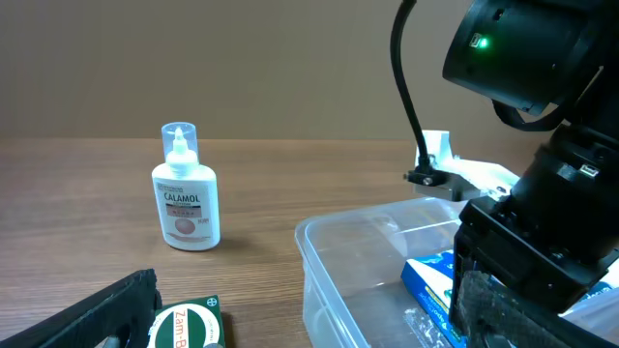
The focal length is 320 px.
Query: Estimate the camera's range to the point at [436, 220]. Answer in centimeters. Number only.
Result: 31.9
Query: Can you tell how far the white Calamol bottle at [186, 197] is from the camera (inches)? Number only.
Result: 12.0
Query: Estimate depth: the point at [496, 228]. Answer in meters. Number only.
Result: 0.175
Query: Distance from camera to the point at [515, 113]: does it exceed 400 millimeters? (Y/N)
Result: N
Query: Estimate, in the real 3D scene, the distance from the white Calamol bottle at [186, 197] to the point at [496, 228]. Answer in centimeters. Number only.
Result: 25.9
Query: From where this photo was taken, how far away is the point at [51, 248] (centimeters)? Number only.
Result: 32.8
